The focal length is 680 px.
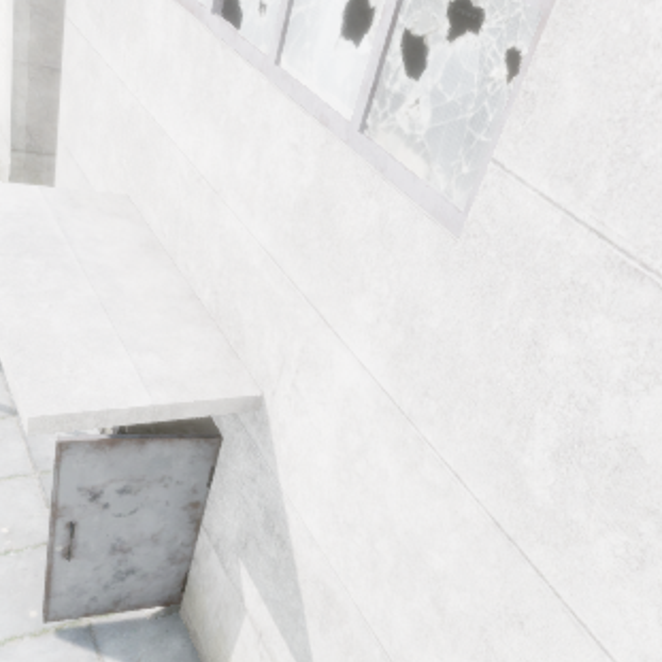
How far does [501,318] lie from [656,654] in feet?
5.01

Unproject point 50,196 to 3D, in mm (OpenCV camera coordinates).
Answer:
(-2445, -1140, 6660)

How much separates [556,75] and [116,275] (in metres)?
4.05

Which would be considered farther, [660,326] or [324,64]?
[324,64]

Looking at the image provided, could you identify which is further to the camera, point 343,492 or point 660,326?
point 343,492

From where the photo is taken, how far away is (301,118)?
440 centimetres

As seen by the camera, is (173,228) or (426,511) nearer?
(426,511)

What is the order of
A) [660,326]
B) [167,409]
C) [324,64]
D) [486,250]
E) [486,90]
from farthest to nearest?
[486,90]
[324,64]
[167,409]
[486,250]
[660,326]

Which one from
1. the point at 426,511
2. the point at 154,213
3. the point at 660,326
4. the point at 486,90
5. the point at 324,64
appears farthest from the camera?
the point at 486,90

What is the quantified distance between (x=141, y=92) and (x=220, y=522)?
3.90 metres

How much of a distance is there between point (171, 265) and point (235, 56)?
1.89 m

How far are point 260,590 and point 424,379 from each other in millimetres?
2653

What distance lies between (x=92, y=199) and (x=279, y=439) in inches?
133

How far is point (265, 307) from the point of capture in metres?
4.90

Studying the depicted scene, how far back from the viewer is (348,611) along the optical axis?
4159mm

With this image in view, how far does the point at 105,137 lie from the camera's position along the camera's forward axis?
7.65 metres

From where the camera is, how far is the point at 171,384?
15.7ft

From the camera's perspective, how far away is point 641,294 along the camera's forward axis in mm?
2419

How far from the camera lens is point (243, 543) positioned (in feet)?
17.7

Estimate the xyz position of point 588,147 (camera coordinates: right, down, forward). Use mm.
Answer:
(1006, -698, 2620)

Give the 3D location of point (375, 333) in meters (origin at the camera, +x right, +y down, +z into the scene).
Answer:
(0.27, 0.03, 3.82)

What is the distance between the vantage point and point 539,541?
284 cm

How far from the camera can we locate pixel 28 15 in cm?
1082
